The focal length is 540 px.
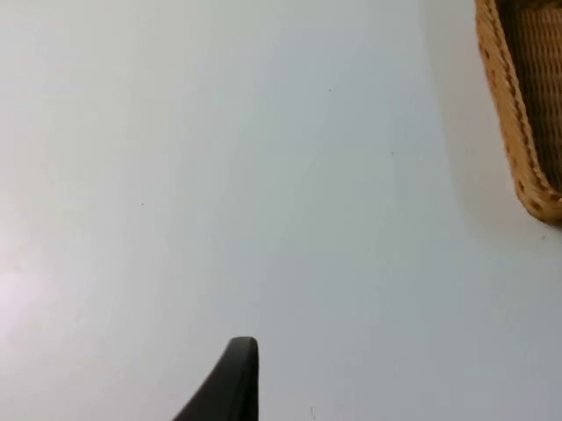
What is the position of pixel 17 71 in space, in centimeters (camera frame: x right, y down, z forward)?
(-25.3, -14.1, 51.5)

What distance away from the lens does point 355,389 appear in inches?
15.17

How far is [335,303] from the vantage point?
0.412 meters

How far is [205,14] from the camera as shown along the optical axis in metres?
0.549

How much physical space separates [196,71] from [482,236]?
0.299m

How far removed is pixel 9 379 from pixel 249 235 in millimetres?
203

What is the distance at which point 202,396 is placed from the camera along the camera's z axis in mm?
89

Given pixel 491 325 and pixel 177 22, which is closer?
pixel 491 325

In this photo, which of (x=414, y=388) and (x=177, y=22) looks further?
(x=177, y=22)

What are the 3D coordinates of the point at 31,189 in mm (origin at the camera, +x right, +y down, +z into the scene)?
(-212, -25, 456)

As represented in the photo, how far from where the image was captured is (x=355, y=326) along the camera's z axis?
0.404m

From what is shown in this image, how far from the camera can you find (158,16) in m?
0.548

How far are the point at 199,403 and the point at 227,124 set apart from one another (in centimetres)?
41.8

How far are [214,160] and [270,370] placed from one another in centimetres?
18.6

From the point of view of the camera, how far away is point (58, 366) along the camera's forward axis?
0.393 m

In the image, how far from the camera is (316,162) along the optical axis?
18.51 inches

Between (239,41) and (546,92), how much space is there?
0.965 ft

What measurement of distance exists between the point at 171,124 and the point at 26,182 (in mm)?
131

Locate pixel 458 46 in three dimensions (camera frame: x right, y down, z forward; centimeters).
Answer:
(17.1, -17.0, 53.2)

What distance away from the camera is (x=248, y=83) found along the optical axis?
509 mm

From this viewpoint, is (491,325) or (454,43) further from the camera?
(454,43)
